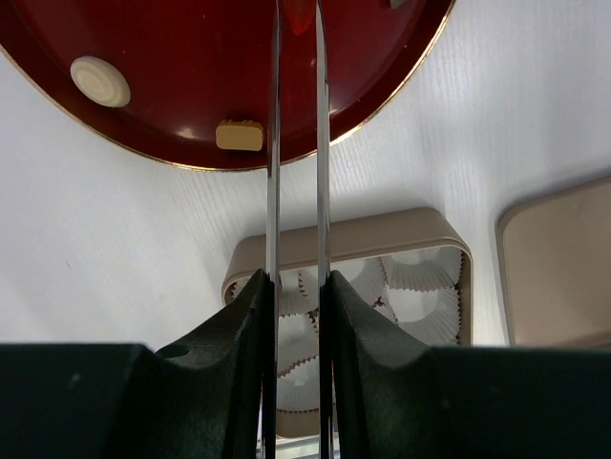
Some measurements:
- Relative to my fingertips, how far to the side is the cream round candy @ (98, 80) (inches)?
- 5.2 inches to the left or so.
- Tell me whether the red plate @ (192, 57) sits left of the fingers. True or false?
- True
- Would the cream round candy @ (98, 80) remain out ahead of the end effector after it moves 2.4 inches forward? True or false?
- True
